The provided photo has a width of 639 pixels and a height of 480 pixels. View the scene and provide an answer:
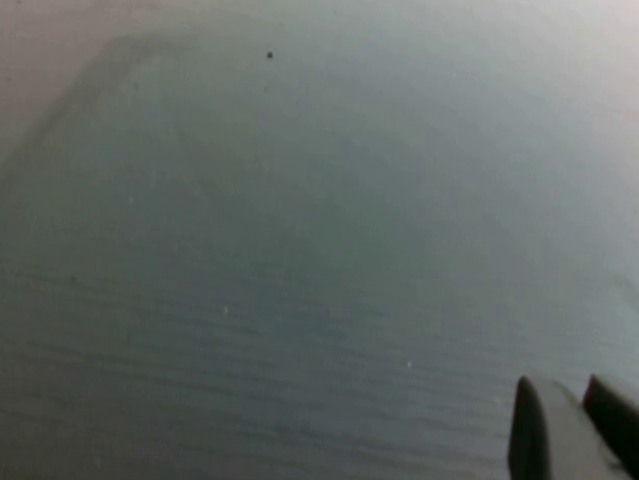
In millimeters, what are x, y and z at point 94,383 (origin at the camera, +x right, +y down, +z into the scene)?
(-45, 28, 125)

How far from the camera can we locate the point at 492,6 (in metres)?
0.368

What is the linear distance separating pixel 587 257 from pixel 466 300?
0.189 feet

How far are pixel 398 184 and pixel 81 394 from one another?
0.120 meters

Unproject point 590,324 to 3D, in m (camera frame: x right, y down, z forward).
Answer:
(0.078, 0.024, 0.182)

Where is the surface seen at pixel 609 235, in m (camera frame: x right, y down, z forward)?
(0.100, -0.001, 0.220)

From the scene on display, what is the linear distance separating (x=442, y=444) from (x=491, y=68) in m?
0.212

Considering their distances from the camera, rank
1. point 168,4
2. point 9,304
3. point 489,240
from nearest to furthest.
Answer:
point 9,304, point 489,240, point 168,4

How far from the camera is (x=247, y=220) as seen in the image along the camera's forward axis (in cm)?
17.3

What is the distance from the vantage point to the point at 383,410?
0.140 meters

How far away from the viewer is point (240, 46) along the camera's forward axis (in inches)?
9.65

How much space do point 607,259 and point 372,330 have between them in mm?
98

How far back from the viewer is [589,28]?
0.388 metres

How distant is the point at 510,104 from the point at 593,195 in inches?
2.36

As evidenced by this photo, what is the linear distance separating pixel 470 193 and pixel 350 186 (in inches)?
1.78

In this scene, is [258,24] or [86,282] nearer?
[86,282]

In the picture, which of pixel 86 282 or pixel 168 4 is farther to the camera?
pixel 168 4

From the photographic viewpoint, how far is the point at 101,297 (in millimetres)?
140

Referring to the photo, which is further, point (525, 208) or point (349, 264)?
point (525, 208)

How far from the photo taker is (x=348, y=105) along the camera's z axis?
0.235 meters

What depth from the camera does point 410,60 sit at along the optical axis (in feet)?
0.919

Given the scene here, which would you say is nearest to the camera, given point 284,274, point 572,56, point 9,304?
point 9,304

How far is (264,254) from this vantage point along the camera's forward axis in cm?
16.5
